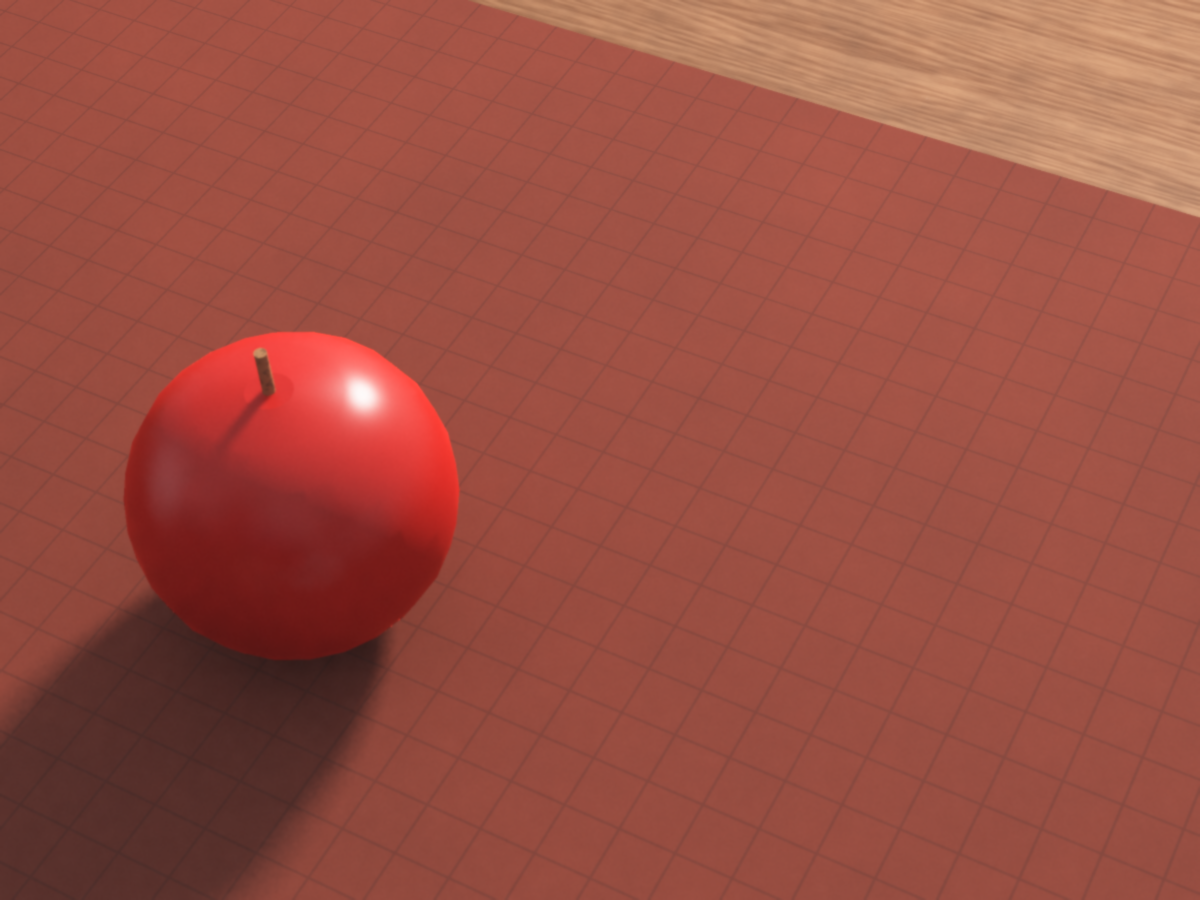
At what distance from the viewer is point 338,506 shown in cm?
37.9

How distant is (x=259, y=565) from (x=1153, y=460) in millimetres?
194

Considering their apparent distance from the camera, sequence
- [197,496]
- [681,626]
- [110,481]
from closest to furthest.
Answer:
[197,496] < [681,626] < [110,481]

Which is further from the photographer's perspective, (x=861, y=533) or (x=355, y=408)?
(x=861, y=533)

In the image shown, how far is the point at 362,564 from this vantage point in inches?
15.10

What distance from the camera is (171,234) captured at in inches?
19.88

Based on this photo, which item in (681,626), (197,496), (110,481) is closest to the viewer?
(197,496)

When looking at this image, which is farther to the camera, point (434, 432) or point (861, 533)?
point (861, 533)

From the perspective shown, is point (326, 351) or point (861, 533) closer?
point (326, 351)

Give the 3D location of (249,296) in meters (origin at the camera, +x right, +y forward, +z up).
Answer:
(-0.083, 0.489, 0.036)

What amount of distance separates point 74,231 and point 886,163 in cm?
20.0

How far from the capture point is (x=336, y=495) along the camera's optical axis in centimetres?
37.9

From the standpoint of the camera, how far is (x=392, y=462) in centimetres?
38.6

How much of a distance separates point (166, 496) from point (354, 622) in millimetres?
42

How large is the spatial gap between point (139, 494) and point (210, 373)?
26 millimetres

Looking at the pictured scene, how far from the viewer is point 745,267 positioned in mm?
489

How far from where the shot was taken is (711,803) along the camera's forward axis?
39.3 cm

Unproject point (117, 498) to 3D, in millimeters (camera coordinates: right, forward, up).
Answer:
(-105, 449, -11)

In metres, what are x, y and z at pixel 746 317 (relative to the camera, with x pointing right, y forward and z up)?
(0.034, 0.478, 0.031)

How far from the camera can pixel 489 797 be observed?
396 millimetres

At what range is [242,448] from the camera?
0.379m

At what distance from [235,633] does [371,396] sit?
5.1 cm

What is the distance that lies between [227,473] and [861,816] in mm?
134
